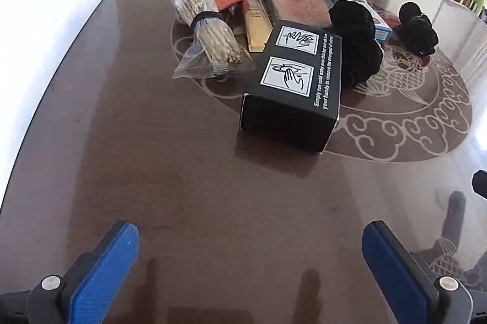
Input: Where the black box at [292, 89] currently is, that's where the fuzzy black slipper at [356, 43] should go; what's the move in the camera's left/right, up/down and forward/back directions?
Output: left 2.6 in, then down 2.1 in, then back 1.9 in
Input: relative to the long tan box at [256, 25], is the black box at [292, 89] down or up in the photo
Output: down
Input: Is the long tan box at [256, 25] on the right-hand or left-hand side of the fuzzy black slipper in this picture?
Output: left
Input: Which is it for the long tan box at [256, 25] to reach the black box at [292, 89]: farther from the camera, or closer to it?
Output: closer
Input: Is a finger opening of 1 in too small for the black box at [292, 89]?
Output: yep
